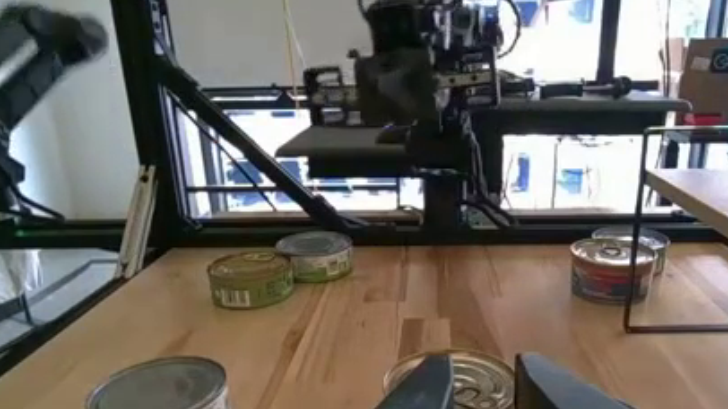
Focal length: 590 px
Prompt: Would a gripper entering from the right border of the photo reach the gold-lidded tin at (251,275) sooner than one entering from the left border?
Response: no

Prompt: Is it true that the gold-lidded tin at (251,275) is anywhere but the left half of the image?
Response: no

